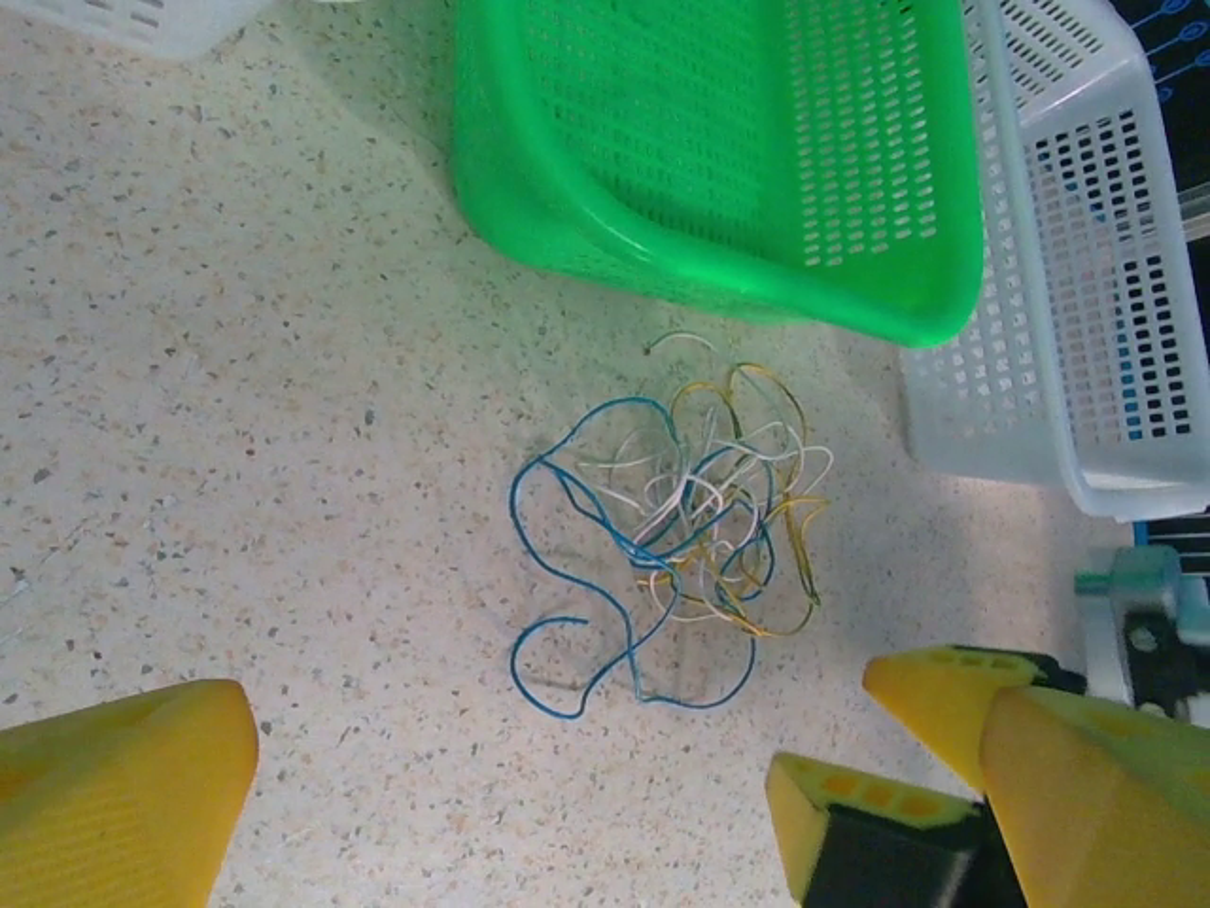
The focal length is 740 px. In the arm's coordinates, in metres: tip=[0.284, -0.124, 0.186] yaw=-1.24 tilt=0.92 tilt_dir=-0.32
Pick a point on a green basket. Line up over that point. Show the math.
Green basket: at (759, 159)
Spot straight below the gripper: (265, 655)
Error right in the image ≈ 0.224 m
Error up in the image ≈ 0.259 m
Image right, in the arm's axes = (cos(yaw), sin(yaw)) = (cos(-1.24), sin(-1.24)) = (0.325, -0.946)
Image up, in the arm's axes = (-sin(yaw), cos(yaw)) = (0.946, 0.325)
Move = error right × image right + error up × image up = 0.224 × (0.325, -0.946) + 0.259 × (0.946, 0.325) = (0.318, -0.128) m
Target = tip + move = (0.284, -0.124) + (0.318, -0.128) = (0.602, -0.252) m
Distance to move = √(0.318² + (-0.128)²) = 0.343 m
Lined up before the move (within 0.02 m)? 0.343 ≥ 0.02, so no
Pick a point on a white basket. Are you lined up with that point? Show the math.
White basket: at (1040, 407)
Spot straight below the gripper: (265, 655)
Error right in the image ≈ 0.329 m
Error up in the image ≈ 0.118 m
Image right, in the arm's axes = (cos(yaw), sin(yaw)) = (cos(-1.24), sin(-1.24)) = (0.325, -0.946)
Image up, in the arm's axes = (-sin(yaw), cos(yaw)) = (0.946, 0.325)
Move = error right × image right + error up × image up = 0.329 × (0.325, -0.946) + 0.118 × (0.946, 0.325) = (0.219, -0.273) m
Target = tip + move = (0.284, -0.124) + (0.219, -0.273) = (0.503, -0.397) m
Distance to move = √(0.219² + (-0.273)²) = 0.350 m
Lined up (within 0.02 m)? 0.350 ≥ 0.02, so no
